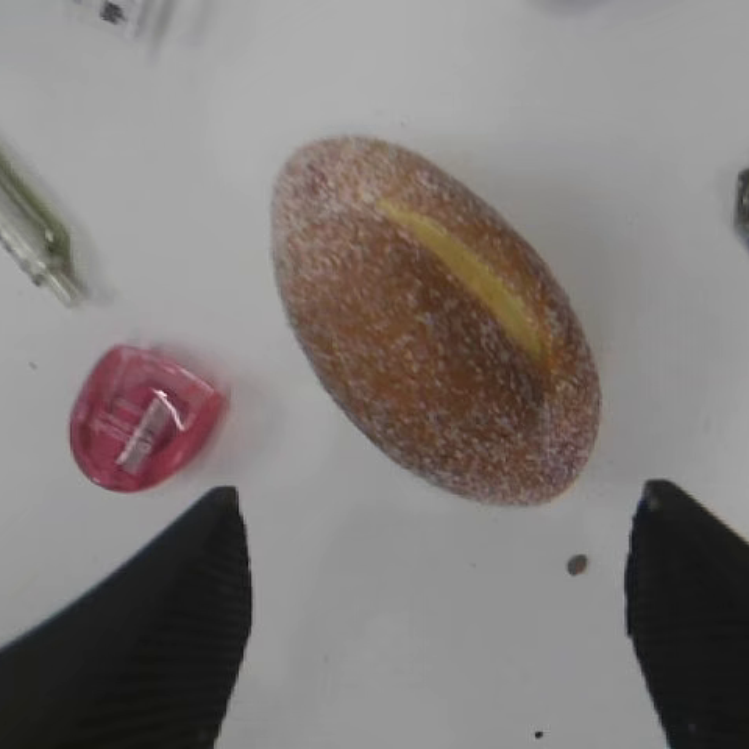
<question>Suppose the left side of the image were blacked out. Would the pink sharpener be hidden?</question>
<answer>yes</answer>
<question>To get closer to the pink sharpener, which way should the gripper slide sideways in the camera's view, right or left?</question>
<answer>left</answer>
